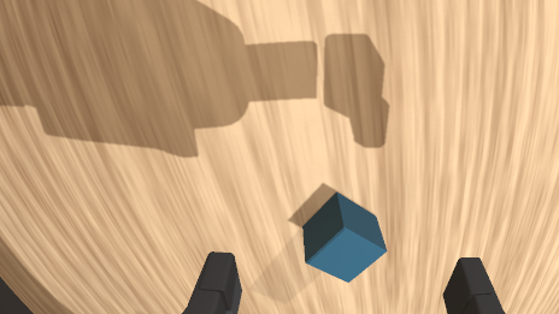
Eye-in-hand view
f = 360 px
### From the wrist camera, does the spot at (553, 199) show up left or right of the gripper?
right

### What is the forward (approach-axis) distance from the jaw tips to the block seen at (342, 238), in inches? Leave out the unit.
2.2

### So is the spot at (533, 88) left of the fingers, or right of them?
right

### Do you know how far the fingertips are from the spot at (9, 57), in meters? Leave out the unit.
0.235

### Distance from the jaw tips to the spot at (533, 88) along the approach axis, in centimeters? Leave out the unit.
10.7

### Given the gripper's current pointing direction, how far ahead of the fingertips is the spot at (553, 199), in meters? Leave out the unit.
0.111

